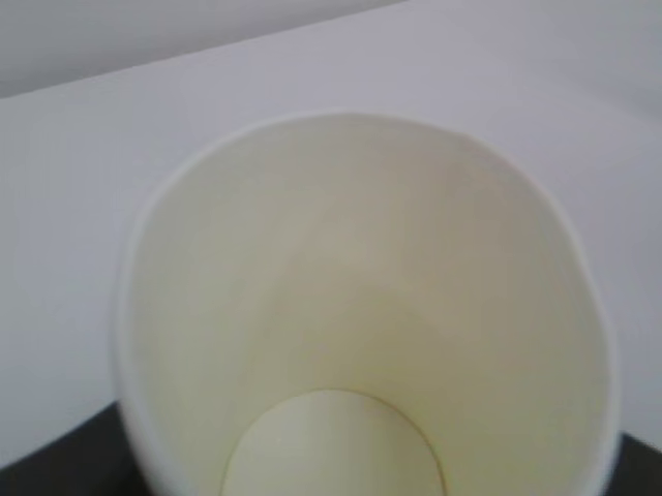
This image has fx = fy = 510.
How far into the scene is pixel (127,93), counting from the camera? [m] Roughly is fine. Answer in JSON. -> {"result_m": 0.31}
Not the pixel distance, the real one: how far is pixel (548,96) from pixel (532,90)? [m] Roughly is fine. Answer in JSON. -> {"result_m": 0.01}
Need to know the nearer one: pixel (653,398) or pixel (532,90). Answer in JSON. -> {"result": "pixel (653,398)"}
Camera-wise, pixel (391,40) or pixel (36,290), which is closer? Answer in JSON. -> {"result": "pixel (36,290)"}
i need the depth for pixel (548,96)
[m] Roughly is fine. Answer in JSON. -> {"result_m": 0.32}
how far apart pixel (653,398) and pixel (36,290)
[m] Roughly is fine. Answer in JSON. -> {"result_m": 0.21}
